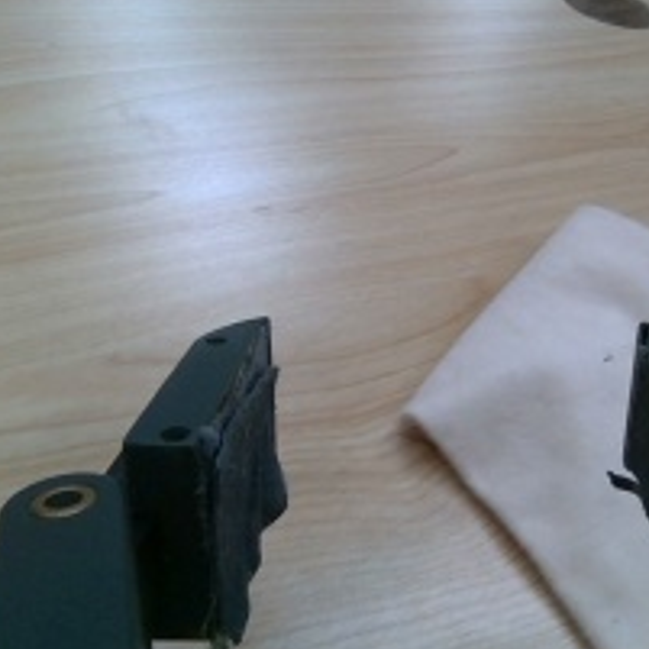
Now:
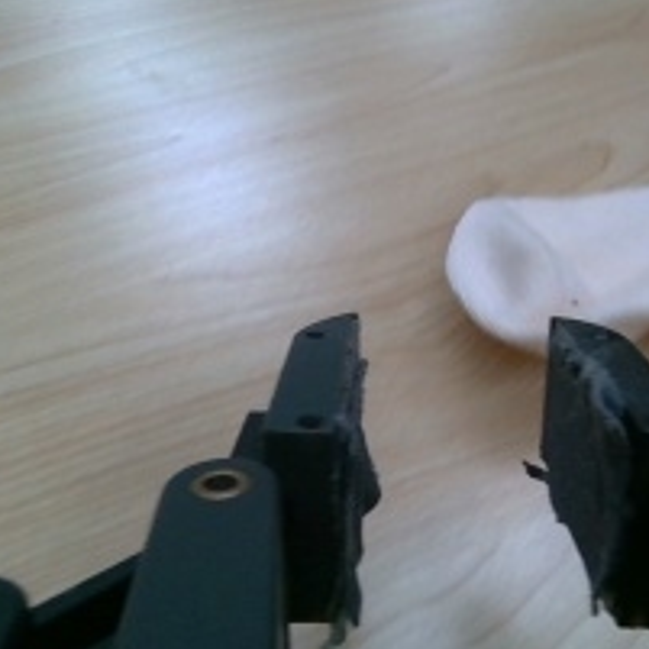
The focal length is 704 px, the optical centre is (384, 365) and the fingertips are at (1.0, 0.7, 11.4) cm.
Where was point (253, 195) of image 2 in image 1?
[225, 271]
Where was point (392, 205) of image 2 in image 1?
[373, 301]
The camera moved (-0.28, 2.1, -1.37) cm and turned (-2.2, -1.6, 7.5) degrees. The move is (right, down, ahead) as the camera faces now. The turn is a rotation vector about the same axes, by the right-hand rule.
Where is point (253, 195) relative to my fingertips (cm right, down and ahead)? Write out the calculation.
Same point in image 1: (225, 271)
Lens distortion: small
With the camera's turn undone = (225, 271) rotated by (2.2, 1.6, -7.5) degrees = (232, 264)
Disparity in y = 264 − 195 = 69 px
Pixels from centre = 264 − 365 = -101 px
Depth = (focal length × move down − pixels from centre × move ahead) / disparity = (704 × 2.1 − (-101) × (-1.37)) / 69 = (1478.4 − 138.37) / 69 = 1340.03 / 69 = 19.4 cm
Right of the camera = (x − centre x) × depth / focal length = (253 − 384) × 19.4 / 704 = -3.6 cm
Down from the camera = (y − centre y) × depth / focal length = (195 − 365) × 19.4 / 704 = -4.7 cm
From the fingertips = (right, down, depth) − fingertips = (-3.6, -4.7, 19.4) − (1.0, 0.7, 11.4) = (-4.6, -5.4, 8.0) cm
Between the fingers? no
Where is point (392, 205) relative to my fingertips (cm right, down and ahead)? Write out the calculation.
Same point in image 1: (373, 301)
Lens distortion: small
With the camera's turn undone = (373, 301) rotated by (2.2, 1.6, -7.5) degrees = (383, 274)
Disparity in y = 274 − 205 = 69 px
Pixels from centre = 274 − 365 = -91 px
Depth = (focal length × move down − pixels from centre × move ahead) / disparity = (704 × 2.1 − (-91) × (-1.37)) / 69 = (1478.4 − 124.67) / 69 = 1353.73 / 69 = 19.6 cm
Right of the camera = (x − centre x) × depth / focal length = (392 − 384) × 19.6 / 704 = 0.2 cm
Down from the camera = (y − centre y) × depth / focal length = (205 − 365) × 19.6 / 704 = -4.5 cm
From the fingertips = (right, down, depth) − fingertips = (0.2, -4.5, 19.6) − (1.0, 0.7, 11.4) = (-0.8, -5.2, 8.2) cm
Between the fingers? no
